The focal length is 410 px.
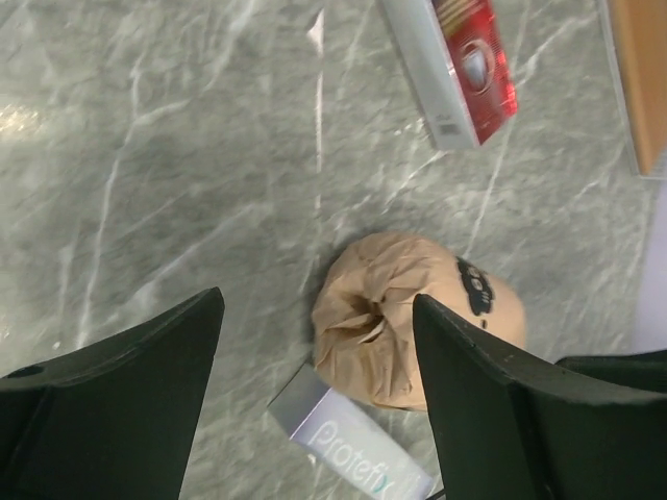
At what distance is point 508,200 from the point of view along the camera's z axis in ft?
1.295

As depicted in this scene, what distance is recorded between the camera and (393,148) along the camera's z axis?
0.303m

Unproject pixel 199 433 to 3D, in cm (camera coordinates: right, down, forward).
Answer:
(-8.6, 11.7, 26.1)

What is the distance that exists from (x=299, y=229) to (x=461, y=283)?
0.108 metres

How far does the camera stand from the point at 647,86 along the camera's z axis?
48.3cm

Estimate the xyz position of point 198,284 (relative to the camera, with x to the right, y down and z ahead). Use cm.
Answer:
(-7.9, 1.9, 24.2)

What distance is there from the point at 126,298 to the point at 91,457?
0.543ft

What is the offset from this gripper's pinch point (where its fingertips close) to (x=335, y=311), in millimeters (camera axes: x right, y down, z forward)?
(8, 19, 102)

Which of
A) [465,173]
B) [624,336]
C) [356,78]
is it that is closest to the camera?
[356,78]

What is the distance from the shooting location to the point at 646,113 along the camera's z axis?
0.497 m

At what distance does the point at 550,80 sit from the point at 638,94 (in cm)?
17.0

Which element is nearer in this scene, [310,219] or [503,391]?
[503,391]

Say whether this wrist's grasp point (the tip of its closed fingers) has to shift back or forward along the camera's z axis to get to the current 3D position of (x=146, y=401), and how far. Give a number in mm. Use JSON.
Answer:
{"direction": "back", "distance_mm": 58}

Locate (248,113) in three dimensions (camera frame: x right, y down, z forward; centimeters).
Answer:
(-4.9, -8.2, 23.8)

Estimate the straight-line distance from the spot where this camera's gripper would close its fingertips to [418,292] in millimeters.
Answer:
89

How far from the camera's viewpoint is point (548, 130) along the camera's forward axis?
41.0cm

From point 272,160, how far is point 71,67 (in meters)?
0.110

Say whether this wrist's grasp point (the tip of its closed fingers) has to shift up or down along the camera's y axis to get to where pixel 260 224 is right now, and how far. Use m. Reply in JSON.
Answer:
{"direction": "up", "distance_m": 0.035}

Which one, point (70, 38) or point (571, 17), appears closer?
point (70, 38)

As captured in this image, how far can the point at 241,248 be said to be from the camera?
25.2cm

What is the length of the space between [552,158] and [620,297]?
311 mm

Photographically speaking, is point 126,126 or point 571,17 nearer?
point 126,126

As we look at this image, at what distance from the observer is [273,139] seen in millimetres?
249

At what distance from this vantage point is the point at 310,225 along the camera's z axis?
0.906 feet

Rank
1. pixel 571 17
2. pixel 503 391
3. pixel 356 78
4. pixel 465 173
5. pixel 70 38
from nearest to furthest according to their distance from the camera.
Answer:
1. pixel 503 391
2. pixel 70 38
3. pixel 356 78
4. pixel 465 173
5. pixel 571 17

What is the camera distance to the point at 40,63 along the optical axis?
181mm

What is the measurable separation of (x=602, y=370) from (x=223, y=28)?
29.9 cm
